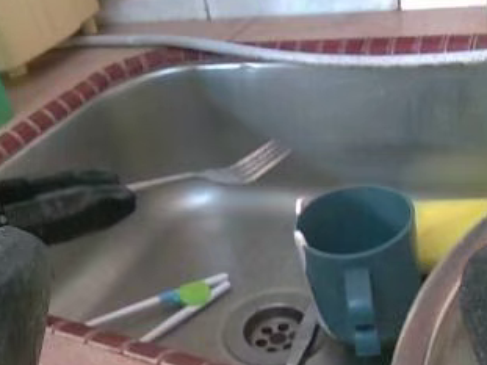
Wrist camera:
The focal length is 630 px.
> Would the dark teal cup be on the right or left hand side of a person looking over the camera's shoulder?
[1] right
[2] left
1
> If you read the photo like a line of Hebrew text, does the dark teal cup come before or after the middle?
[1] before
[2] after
1
